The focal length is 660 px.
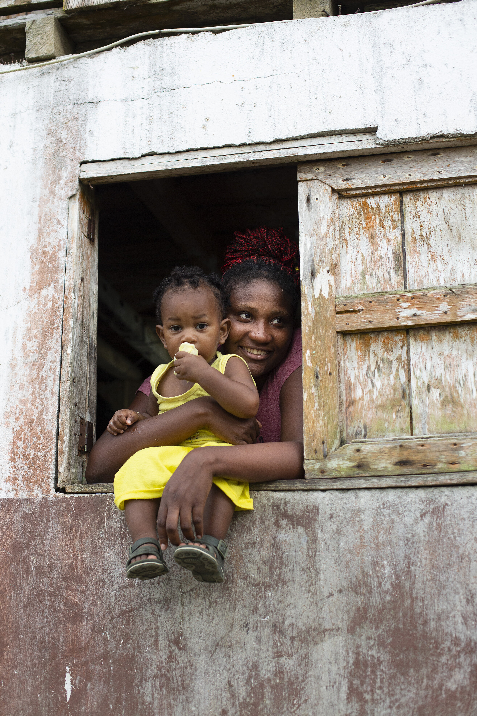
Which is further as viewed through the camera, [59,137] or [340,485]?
[59,137]

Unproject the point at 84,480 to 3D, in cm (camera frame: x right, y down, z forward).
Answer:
(-73, 58, 312)

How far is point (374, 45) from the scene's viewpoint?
123 inches

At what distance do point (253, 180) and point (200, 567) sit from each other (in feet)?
9.60

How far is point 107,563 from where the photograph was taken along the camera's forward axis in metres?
2.83

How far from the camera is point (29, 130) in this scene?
3.39m

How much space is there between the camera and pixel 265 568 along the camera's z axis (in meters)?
2.71

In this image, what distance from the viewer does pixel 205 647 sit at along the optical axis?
8.73 ft

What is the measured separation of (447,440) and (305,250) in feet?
3.47

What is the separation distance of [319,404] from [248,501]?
0.52m

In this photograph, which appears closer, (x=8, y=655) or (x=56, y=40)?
(x=8, y=655)

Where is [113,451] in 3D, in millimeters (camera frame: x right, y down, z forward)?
(-554, 416, 2936)

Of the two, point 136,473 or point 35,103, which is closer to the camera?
point 136,473

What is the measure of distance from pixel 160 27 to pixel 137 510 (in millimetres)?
2575

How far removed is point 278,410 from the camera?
3.30m

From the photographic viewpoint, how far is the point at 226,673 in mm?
2617

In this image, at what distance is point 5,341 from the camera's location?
318 cm

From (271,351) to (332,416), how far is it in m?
0.64

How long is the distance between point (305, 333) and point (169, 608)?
1.30m

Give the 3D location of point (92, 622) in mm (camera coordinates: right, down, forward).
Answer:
(-614, 1107, 2771)

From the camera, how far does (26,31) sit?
140 inches
